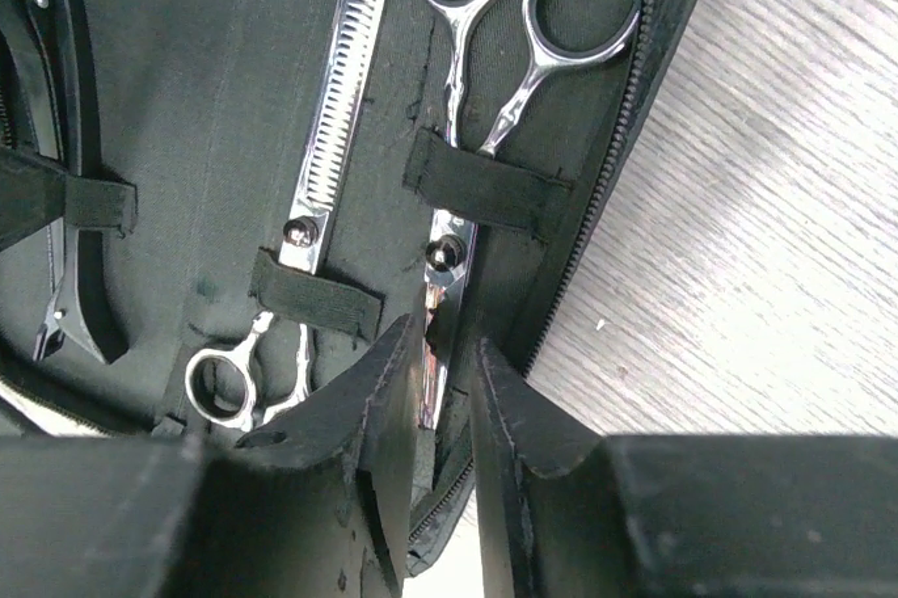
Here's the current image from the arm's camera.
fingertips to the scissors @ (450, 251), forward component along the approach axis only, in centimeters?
1.5 centimeters
